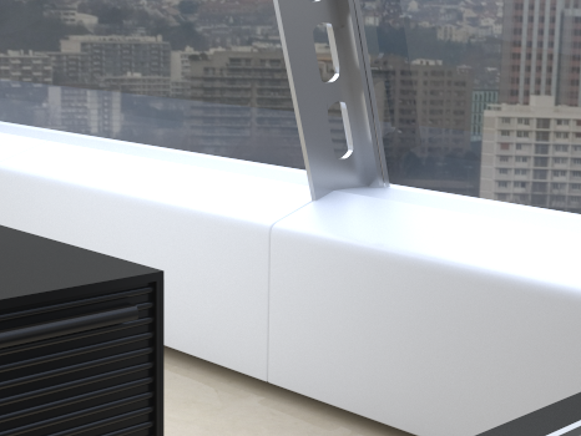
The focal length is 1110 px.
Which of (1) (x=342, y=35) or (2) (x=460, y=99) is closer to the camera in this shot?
(2) (x=460, y=99)

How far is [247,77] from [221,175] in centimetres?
41

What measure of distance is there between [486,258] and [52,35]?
2957 mm

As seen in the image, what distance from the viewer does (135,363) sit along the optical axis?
2.19 meters

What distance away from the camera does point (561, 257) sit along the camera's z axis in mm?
3226

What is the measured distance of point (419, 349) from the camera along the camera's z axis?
3466 millimetres

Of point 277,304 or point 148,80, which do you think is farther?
point 148,80

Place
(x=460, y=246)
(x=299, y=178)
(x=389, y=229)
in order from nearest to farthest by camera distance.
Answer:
(x=460, y=246)
(x=389, y=229)
(x=299, y=178)

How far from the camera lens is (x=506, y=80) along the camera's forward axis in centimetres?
359

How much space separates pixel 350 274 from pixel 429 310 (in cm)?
34

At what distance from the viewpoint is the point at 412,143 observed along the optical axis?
4009 millimetres

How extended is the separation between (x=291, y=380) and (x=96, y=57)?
2112mm

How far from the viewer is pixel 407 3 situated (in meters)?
3.77

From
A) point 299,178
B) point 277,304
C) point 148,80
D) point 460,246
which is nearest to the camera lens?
point 460,246

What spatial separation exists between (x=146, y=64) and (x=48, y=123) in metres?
1.07

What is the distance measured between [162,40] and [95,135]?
0.90 meters

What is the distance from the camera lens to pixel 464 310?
3.32m

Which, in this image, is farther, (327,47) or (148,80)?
(148,80)

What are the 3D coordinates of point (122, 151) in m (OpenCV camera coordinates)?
(-0.77, -0.31, 5.13)

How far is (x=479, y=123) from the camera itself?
3.74 metres

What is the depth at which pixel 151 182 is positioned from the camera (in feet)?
15.1

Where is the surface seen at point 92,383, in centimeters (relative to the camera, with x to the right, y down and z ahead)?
(-37, 31, 212)

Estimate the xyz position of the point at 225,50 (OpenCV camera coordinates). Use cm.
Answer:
(-27, -69, 457)
